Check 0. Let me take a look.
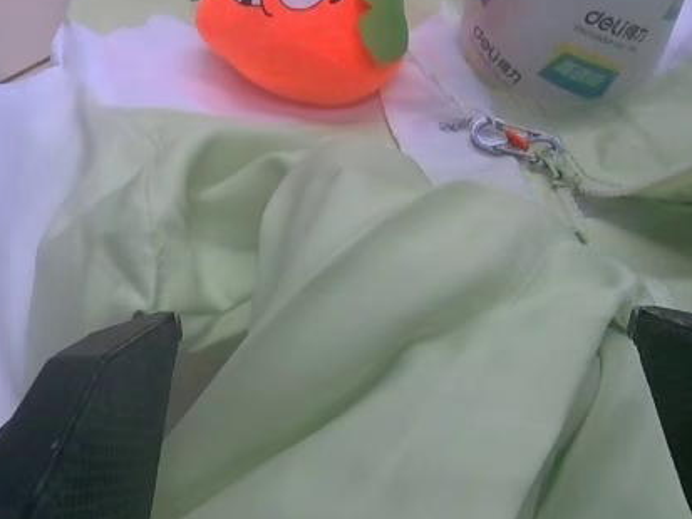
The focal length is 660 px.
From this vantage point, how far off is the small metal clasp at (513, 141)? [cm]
24.8 centimetres.

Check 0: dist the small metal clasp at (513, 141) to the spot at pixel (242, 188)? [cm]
Close to 13.5 centimetres.

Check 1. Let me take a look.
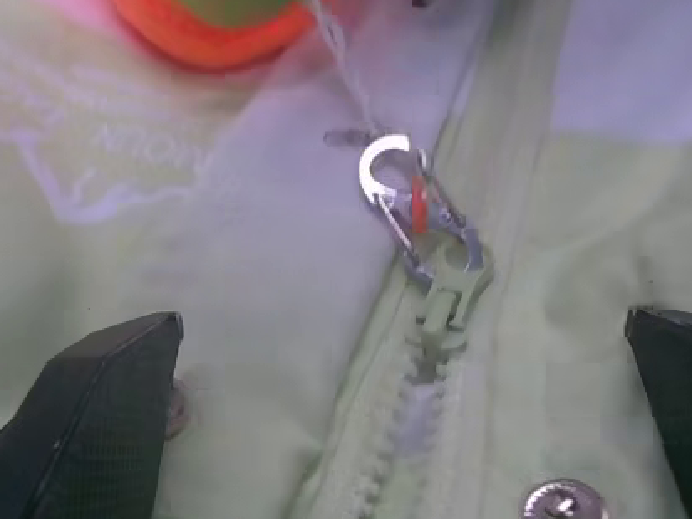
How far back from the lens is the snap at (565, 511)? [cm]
8.9 centimetres from the camera.

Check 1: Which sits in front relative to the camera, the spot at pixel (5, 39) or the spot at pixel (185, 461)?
That's the spot at pixel (185, 461).

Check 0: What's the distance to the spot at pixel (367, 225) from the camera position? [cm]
It's 11.9 centimetres away.

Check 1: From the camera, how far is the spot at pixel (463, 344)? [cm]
Estimated at 10.5 centimetres.

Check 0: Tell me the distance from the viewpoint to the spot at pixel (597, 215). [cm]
I'd say 21.6 centimetres.

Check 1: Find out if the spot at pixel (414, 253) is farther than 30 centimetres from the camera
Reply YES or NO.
NO

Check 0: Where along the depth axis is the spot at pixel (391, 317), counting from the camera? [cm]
10.8 centimetres.

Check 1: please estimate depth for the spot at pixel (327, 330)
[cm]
Approximately 10.7 centimetres.

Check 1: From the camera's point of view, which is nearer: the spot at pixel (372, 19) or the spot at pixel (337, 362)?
It looks like the spot at pixel (337, 362) is nearer.

